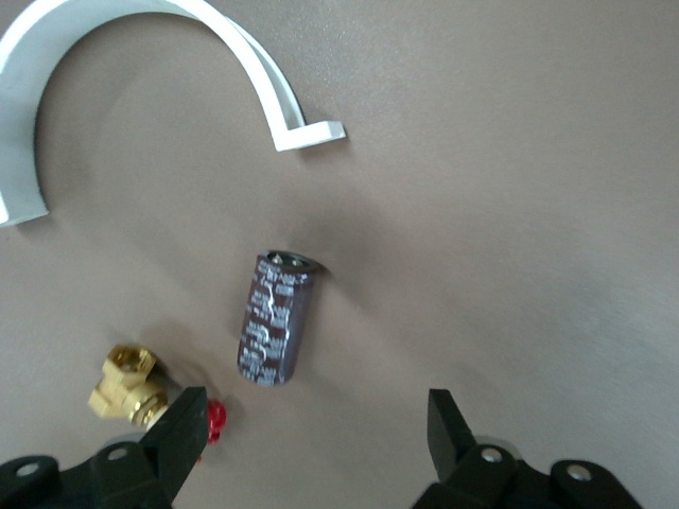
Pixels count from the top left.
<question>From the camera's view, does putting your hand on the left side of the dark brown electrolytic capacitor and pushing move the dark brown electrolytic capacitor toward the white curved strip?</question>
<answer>no</answer>
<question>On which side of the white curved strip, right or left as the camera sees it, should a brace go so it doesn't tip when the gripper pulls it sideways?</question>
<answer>right</answer>
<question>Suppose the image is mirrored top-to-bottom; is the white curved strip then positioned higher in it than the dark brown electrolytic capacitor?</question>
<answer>no</answer>
